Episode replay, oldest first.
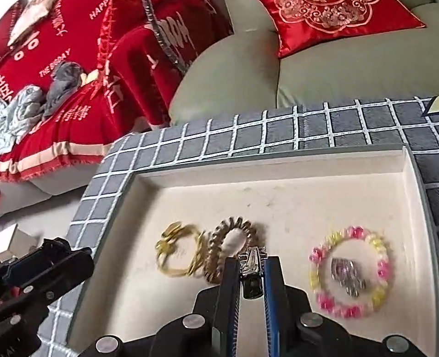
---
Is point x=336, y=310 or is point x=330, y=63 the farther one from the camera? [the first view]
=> point x=330, y=63
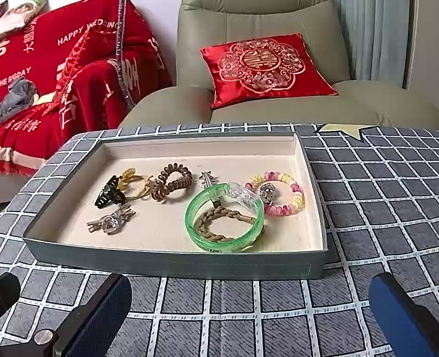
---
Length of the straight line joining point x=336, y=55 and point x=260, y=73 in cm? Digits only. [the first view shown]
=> 18.1
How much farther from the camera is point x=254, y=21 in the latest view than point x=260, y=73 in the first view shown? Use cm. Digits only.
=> 50.8
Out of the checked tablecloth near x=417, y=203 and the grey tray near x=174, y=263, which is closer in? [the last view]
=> grey tray
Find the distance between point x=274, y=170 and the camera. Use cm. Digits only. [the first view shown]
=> 26.0
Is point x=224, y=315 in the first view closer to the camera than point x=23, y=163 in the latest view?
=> Yes.
